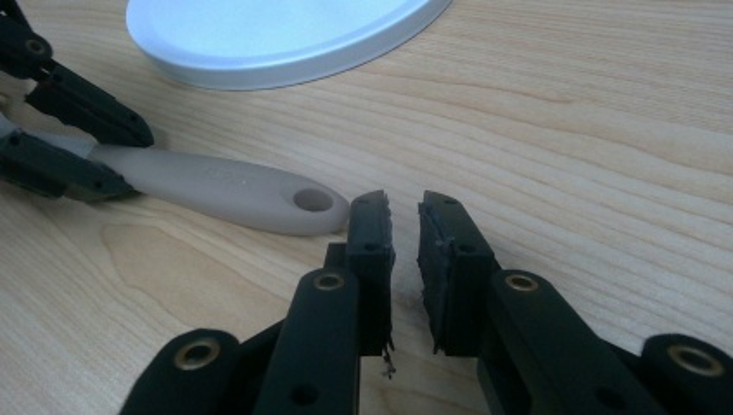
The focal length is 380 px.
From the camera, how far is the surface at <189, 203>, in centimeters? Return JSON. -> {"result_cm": 13.8}
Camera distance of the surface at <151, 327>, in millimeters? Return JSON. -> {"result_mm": 125}
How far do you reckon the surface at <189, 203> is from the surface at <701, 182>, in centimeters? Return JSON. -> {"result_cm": 17.6}
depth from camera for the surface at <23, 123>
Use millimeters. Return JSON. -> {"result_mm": 198}
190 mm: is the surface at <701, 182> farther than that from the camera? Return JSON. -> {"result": false}
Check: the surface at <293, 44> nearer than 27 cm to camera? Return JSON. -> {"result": true}
